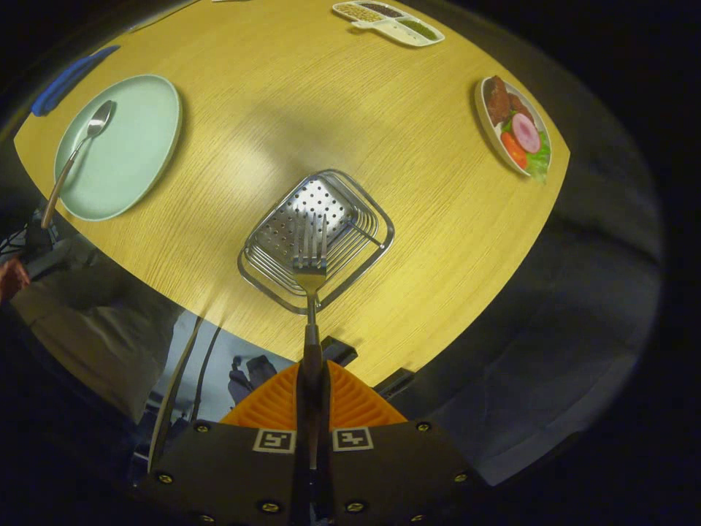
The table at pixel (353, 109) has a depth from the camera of 20.0cm.
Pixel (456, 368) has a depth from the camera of 38.3cm.
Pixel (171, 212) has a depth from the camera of 18.7cm.
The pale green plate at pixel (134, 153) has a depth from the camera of 14.2cm.
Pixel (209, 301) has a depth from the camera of 22.9cm.
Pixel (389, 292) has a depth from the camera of 29.2cm.
